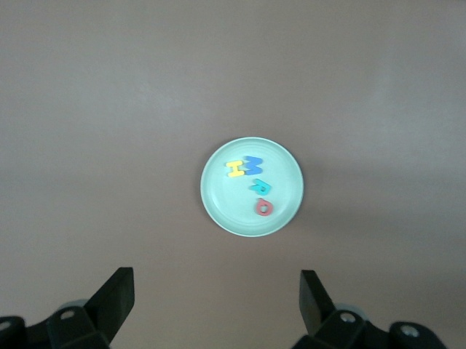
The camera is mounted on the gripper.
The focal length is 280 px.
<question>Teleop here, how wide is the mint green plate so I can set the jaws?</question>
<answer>20.2 cm</answer>
